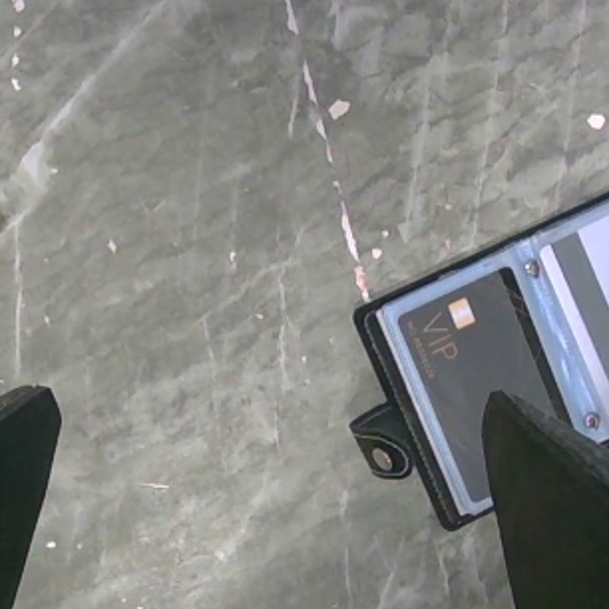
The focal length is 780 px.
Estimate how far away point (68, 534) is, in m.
0.31
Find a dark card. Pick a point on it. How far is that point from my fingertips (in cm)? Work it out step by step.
Where the fingertips would meet: at (305, 412), depth ≈ 14.9 cm
Dark card: at (470, 371), depth ≈ 32.0 cm
Forward = object depth - fingertip depth = 32.0 - 14.9 = 17.1 cm
Right of the fingertips ≈ 6.9 cm
Down from the fingertips ≈ 0.5 cm
Total distance = √(forward² + right² + down²) = √(17.1² + 6.9² + 0.5²) = 18.4 cm
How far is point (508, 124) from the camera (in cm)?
32.5
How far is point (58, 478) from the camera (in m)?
0.31
